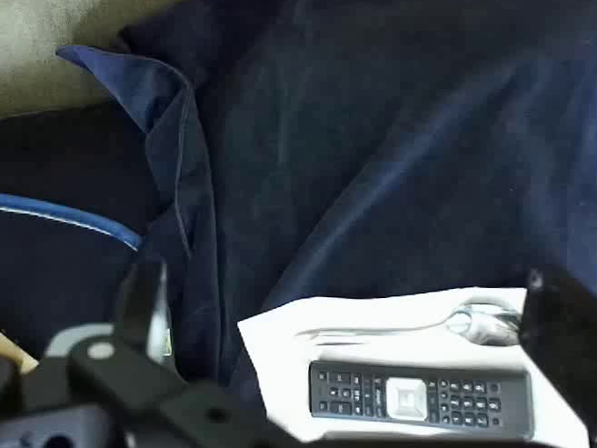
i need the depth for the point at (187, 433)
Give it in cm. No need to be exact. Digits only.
9
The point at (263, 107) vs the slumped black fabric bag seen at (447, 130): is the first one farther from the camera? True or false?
true
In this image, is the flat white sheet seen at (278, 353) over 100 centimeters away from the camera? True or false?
false
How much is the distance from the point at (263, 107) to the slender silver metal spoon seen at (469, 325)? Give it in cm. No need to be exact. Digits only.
27
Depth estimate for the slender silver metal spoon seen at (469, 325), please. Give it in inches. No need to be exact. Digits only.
22
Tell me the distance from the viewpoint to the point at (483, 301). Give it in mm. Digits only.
559
